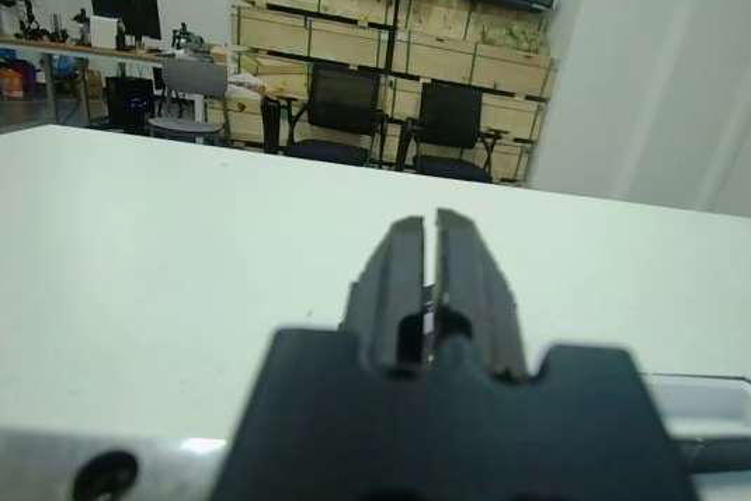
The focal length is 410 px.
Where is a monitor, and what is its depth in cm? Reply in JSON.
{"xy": [138, 11], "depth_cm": 288.7}
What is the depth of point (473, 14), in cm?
311.6
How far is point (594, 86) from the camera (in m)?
2.795
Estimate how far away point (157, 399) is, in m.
0.188
